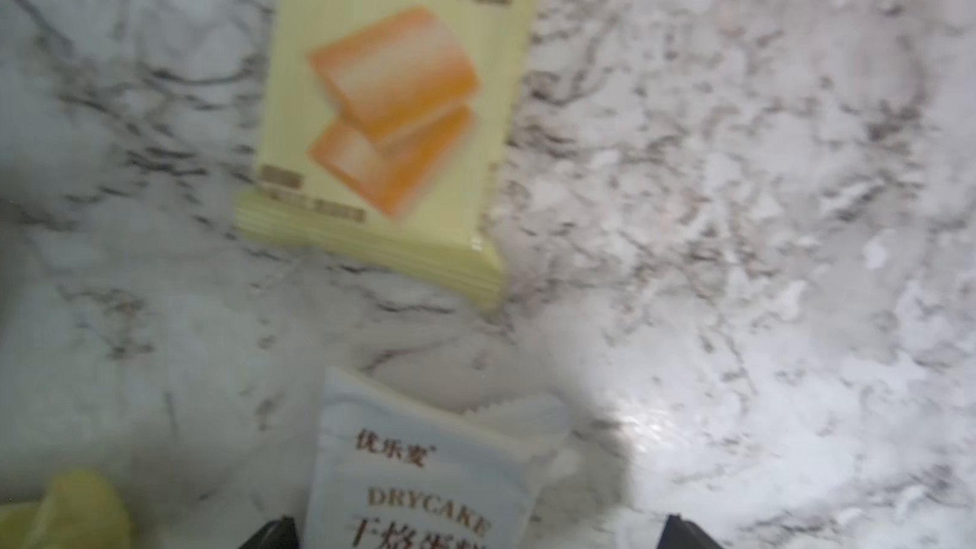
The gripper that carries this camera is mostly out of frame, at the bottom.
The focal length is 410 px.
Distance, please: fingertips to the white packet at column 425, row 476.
20 millimetres
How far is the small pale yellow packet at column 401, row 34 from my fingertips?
99 millimetres
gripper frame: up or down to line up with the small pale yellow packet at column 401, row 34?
up
